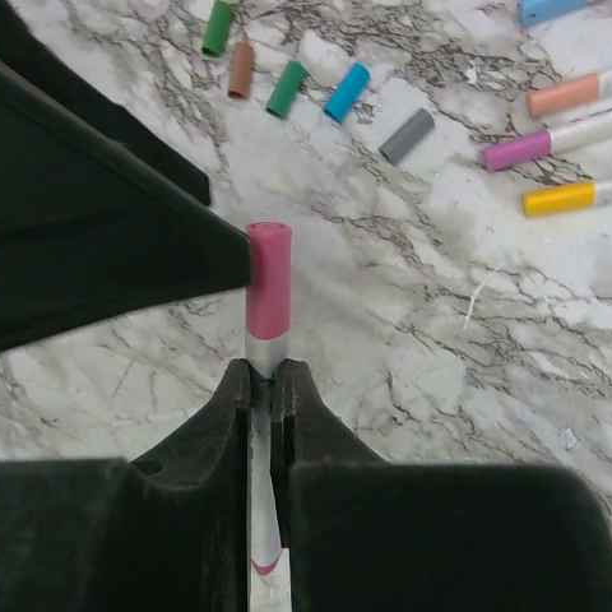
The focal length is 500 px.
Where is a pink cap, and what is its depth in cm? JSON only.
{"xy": [269, 292], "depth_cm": 13.2}
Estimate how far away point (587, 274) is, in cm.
24.3
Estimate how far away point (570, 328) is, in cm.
24.5
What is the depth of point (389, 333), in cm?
27.1
